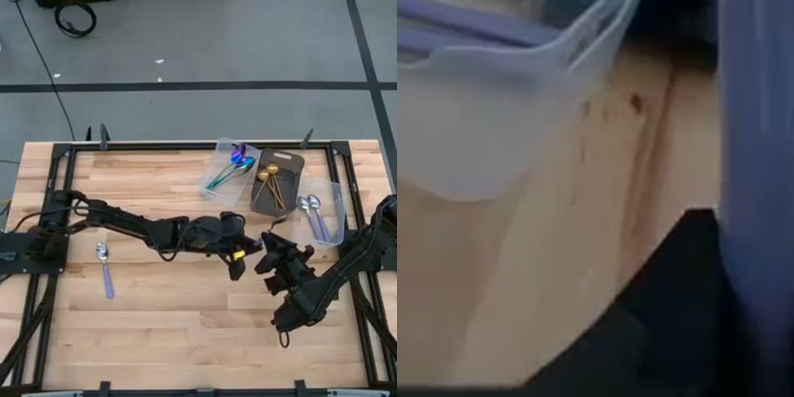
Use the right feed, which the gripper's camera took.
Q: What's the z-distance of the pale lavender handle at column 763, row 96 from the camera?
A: 7.7 cm
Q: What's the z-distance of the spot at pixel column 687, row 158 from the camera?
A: 33.9 cm
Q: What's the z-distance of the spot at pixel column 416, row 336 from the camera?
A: 25.1 cm
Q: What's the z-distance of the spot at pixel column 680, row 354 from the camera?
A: 6.6 cm
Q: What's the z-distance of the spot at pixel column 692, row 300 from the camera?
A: 7.6 cm
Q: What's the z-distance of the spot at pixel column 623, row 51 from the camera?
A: 38.3 cm
